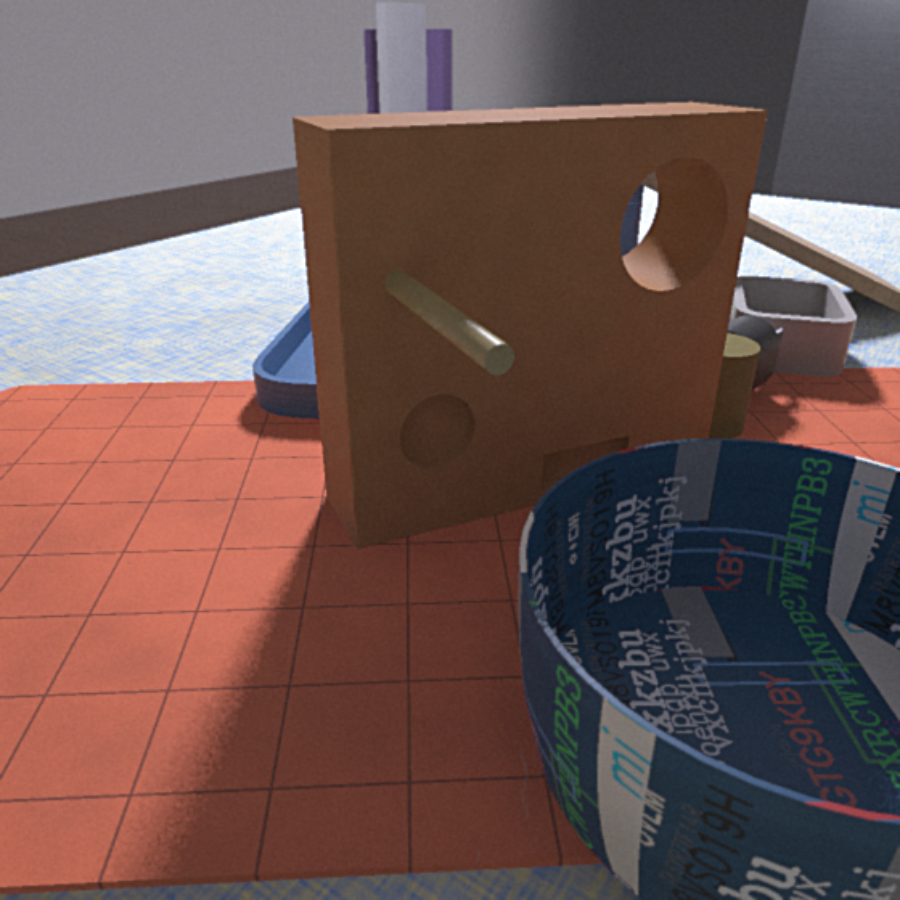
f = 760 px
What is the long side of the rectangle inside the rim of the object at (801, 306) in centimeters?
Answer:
6.6 centimeters
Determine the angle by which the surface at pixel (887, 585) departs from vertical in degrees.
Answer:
8 degrees
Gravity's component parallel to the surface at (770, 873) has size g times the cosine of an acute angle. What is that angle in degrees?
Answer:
4 degrees
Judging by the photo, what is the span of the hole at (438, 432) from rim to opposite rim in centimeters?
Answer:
2.6 centimeters
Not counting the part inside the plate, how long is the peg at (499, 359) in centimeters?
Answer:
6.4 centimeters
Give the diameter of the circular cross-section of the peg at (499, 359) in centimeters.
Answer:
0.7 centimeters
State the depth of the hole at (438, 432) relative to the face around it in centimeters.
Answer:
0.5 centimeters
